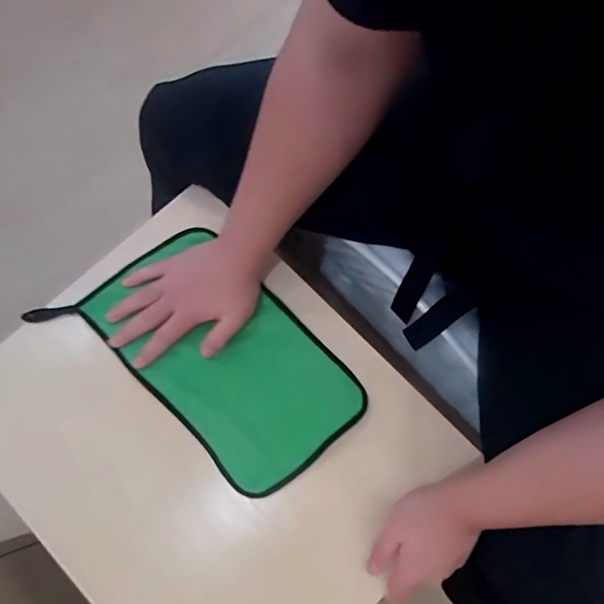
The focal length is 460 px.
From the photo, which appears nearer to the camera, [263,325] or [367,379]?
[263,325]

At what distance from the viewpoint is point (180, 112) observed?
63.0cm

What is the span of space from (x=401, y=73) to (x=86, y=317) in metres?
0.429

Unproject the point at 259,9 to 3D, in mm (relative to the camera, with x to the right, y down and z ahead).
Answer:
(-135, -971, 1607)

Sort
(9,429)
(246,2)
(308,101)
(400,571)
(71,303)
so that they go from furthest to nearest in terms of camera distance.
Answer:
(246,2) > (71,303) > (9,429) > (400,571) > (308,101)

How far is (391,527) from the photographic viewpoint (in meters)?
0.461

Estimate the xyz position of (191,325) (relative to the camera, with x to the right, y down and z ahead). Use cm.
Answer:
(-12.5, 2.8, 53.9)

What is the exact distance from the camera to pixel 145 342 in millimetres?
543

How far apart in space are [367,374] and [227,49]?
57.21 inches

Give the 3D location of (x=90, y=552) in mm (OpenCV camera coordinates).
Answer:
(-217, 258, 481)

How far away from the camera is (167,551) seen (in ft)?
1.685

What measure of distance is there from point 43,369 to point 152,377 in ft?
0.399

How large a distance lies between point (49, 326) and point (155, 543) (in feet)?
0.908

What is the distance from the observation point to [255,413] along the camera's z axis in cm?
52.2

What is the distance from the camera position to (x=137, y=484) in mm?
526

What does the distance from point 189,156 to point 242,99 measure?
0.377 feet

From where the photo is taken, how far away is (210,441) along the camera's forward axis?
516 mm

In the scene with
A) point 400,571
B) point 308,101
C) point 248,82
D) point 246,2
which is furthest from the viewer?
point 246,2

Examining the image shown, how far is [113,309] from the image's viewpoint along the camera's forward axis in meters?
0.556

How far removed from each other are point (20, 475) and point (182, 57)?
4.804 ft

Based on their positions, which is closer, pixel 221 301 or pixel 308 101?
pixel 308 101

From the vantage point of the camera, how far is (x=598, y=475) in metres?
0.332

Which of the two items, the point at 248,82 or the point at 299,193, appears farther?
the point at 248,82
